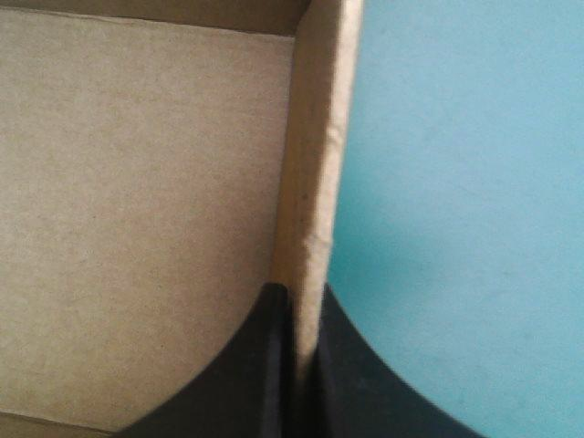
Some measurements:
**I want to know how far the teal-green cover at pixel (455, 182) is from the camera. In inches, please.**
About 7.3 inches.

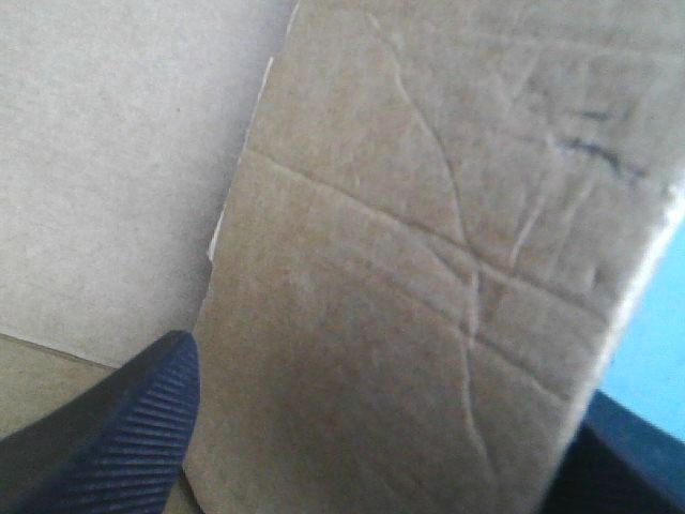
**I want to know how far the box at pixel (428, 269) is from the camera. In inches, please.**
About 3.9 inches.

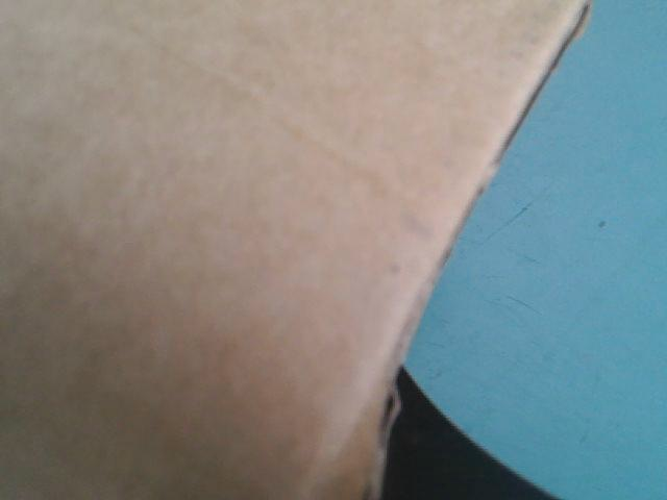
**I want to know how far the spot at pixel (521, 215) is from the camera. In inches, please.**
About 9.6 inches.

